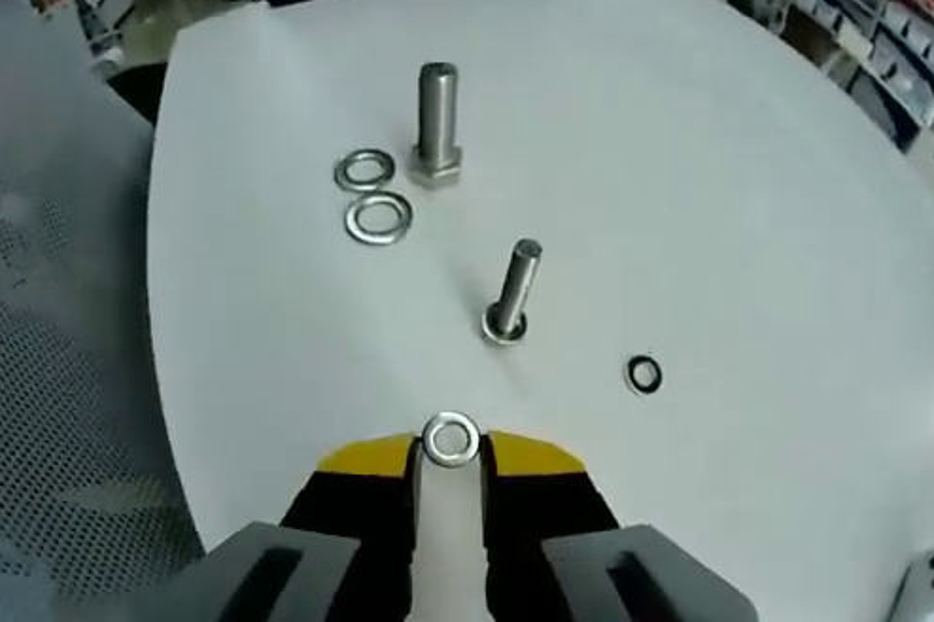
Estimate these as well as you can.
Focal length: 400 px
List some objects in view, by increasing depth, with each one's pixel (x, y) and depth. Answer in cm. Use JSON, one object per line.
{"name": "silver metal bolt", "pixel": [505, 320], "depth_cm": 15.5}
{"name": "silver metal bolt", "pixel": [435, 161], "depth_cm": 21.0}

